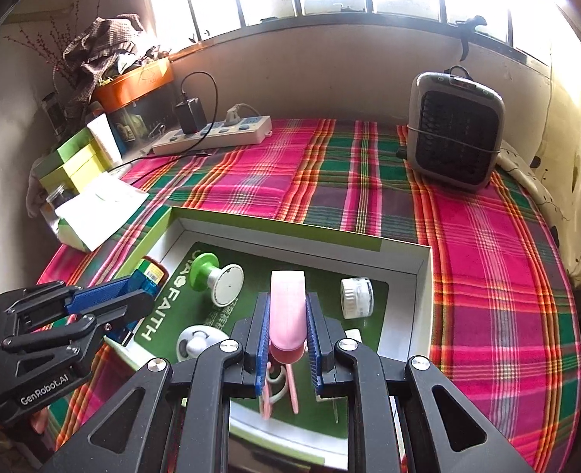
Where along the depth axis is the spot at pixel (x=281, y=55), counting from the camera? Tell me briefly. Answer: 39.2 cm or so.
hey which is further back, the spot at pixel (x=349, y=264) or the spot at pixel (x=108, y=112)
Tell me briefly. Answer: The spot at pixel (x=108, y=112) is deeper.
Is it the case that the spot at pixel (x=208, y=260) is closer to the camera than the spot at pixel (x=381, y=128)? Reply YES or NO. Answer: YES.
